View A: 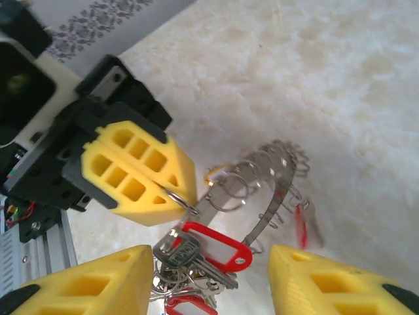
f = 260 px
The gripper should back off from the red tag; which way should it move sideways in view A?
left
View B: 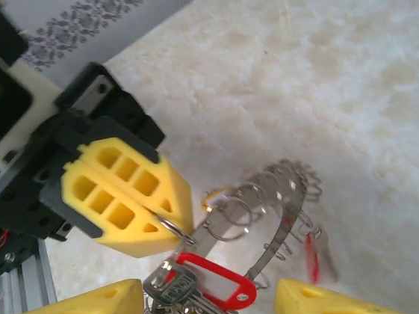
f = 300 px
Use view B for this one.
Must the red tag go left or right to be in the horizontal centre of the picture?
left
